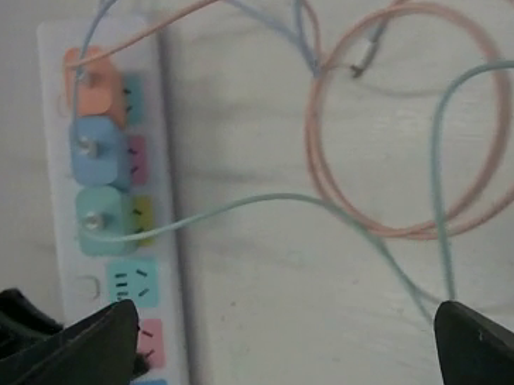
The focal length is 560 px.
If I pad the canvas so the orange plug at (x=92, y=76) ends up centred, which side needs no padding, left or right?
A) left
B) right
B) right
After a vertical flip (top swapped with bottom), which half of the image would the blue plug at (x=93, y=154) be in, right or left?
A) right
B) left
B) left
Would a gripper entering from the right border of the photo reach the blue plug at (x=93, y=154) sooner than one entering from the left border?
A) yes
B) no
B) no
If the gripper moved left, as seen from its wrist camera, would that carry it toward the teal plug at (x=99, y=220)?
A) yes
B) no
A) yes
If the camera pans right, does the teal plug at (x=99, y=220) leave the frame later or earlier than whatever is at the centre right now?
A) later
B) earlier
B) earlier
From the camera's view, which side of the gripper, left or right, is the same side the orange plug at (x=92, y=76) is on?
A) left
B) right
A) left
